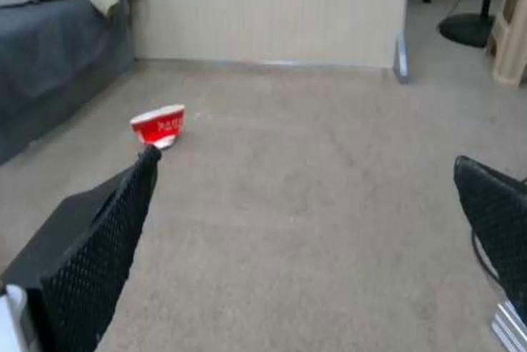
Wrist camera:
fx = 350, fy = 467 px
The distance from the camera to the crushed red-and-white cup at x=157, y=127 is 104 centimetres.
